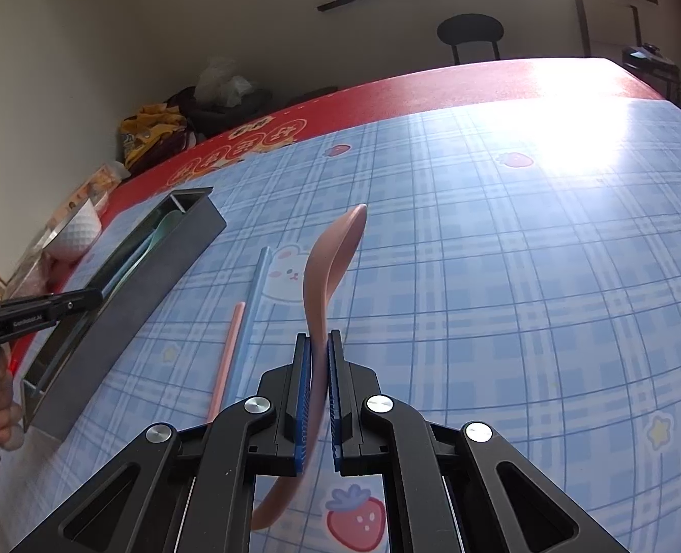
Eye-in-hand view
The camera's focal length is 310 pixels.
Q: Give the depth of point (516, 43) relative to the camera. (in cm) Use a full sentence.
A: The depth of point (516, 43) is 80.2 centimeters.
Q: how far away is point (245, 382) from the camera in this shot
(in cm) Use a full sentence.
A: The picture puts point (245, 382) at a depth of 16.0 centimeters.
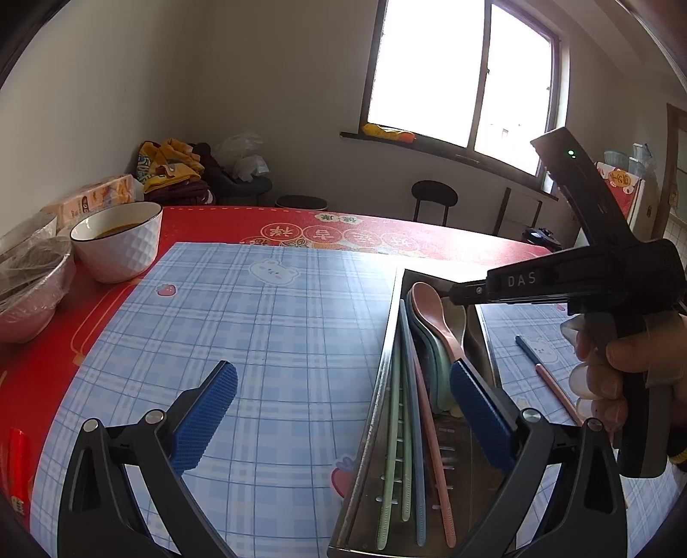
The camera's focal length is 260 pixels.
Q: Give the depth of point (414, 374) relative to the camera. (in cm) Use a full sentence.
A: The depth of point (414, 374) is 19.5 centimeters.
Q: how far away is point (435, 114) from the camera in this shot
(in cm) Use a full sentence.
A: The picture puts point (435, 114) at a depth of 119.1 centimeters.
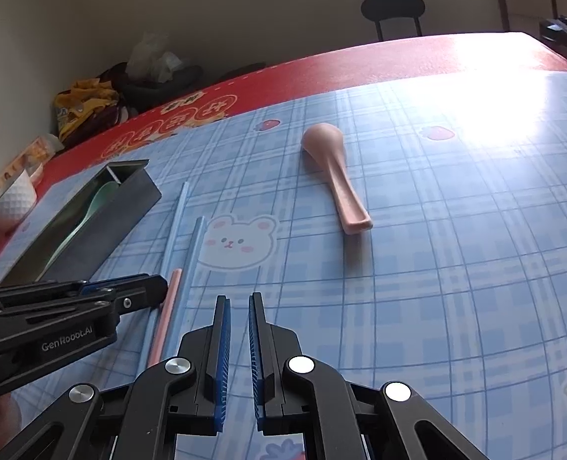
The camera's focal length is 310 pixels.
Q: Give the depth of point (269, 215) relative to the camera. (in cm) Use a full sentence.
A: The depth of point (269, 215) is 21.9 centimeters.
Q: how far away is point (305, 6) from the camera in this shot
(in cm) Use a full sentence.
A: The picture puts point (305, 6) at a depth of 95.8 centimeters.
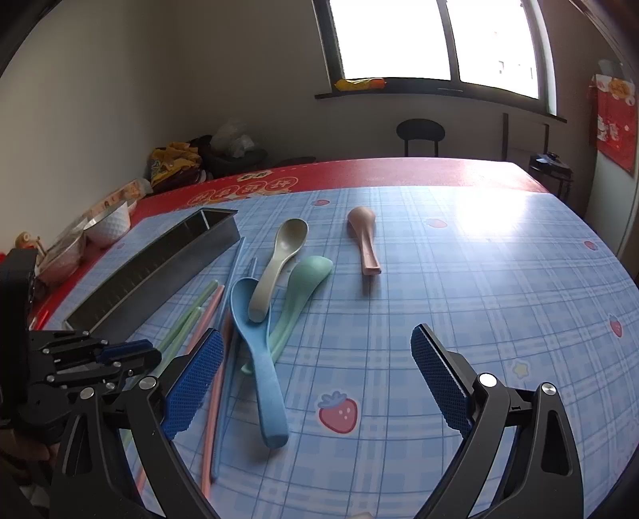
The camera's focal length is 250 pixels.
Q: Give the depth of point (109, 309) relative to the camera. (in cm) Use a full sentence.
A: The depth of point (109, 309) is 24.6 centimeters.
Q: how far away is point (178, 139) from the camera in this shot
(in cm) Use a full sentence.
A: The picture puts point (178, 139) at a depth of 110.4 centimeters.
